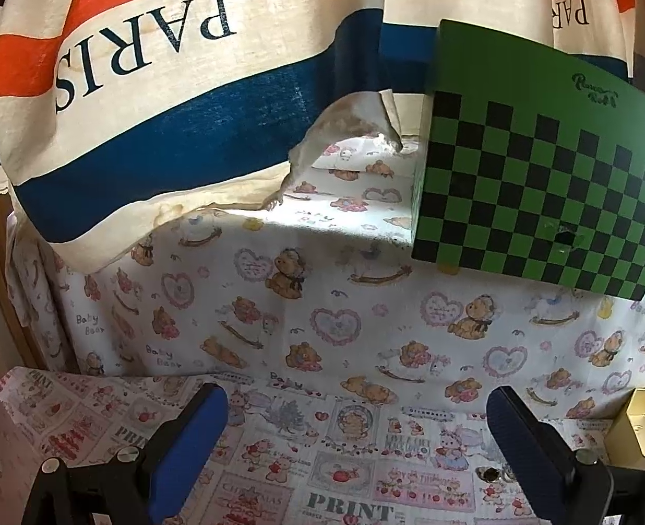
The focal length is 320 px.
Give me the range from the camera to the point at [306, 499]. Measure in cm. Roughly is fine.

16cm

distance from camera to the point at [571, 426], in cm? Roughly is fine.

20cm

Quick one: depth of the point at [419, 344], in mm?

215mm

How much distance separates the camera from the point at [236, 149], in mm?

193mm

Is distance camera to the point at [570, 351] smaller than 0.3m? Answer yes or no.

yes

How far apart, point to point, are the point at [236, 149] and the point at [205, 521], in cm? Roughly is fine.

24cm

